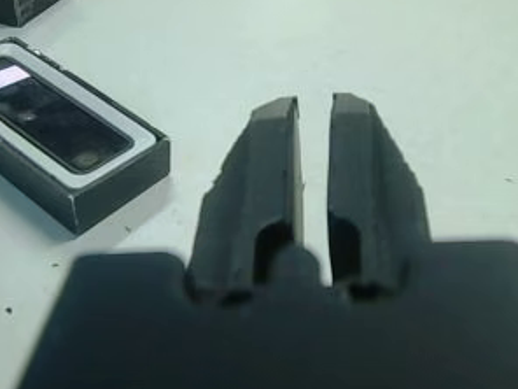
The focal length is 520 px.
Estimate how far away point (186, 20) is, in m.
0.340
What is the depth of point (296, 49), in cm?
33.6
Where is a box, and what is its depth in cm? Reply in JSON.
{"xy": [77, 197], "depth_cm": 19.1}
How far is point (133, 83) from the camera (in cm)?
28.1
